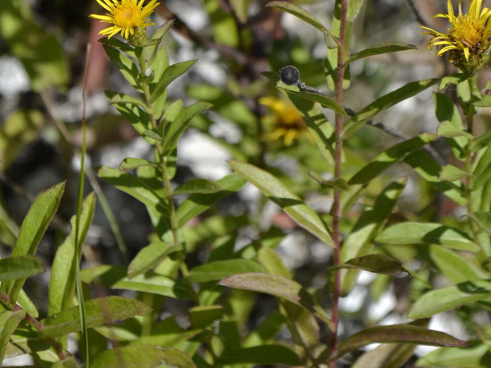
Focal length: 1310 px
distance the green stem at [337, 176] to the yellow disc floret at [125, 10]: 4.9 in
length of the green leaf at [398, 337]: 2.1 in
